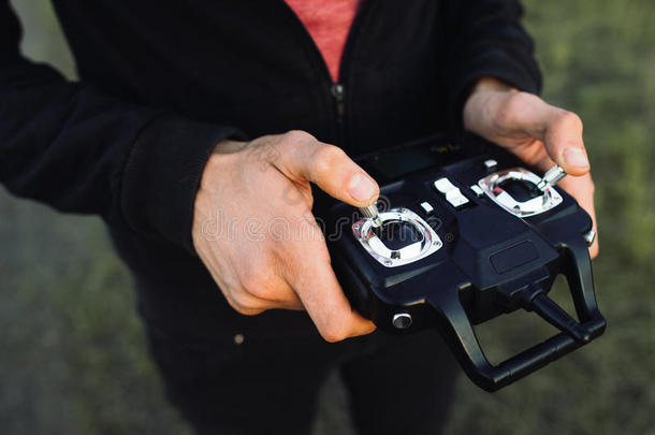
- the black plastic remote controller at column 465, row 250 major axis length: 17 cm
